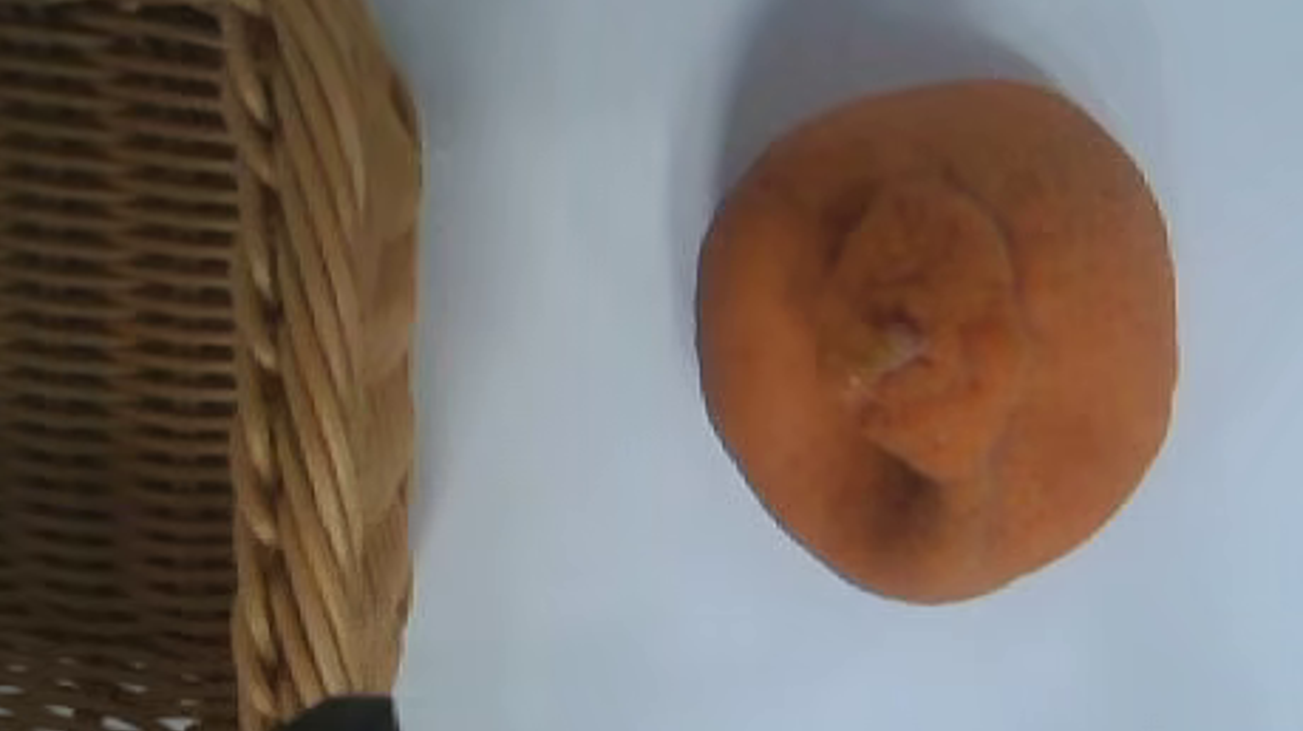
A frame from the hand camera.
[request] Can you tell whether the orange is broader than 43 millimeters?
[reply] Yes.
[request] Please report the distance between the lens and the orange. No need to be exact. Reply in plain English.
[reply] The orange sits 192 millimeters from the camera.
